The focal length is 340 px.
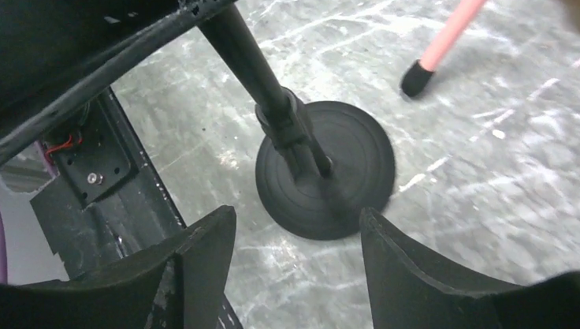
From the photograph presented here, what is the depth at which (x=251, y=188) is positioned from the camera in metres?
0.300

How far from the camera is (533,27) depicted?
0.868 feet

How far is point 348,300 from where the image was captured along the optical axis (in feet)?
0.853

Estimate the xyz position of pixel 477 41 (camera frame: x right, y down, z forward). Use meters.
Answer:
(0.155, -0.101, 0.274)

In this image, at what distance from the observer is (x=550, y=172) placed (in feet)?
0.789

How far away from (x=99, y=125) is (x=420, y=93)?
0.303 meters

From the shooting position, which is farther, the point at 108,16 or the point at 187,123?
the point at 187,123

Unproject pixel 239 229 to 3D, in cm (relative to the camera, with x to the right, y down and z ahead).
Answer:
(-4.3, 5.6, 29.6)

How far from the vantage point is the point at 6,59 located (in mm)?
68

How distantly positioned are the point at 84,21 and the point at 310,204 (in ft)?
0.708

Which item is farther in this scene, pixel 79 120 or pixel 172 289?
pixel 79 120

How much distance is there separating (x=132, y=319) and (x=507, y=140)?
27.6 centimetres

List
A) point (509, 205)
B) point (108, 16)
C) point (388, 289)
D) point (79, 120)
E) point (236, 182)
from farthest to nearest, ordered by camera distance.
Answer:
1. point (79, 120)
2. point (236, 182)
3. point (509, 205)
4. point (388, 289)
5. point (108, 16)

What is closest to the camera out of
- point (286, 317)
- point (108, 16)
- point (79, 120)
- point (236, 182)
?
point (108, 16)

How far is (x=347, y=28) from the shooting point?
307mm

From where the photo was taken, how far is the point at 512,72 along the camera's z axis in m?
0.262

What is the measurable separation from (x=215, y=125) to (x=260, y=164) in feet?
0.205

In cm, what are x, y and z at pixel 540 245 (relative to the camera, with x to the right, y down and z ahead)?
(18.0, 5.8, 23.2)

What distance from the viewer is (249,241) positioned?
291 mm

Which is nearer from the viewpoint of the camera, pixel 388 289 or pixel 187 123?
pixel 388 289

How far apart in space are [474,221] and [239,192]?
0.191 metres

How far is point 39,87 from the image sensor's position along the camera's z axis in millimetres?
71

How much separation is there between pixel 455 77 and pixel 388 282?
0.233 metres
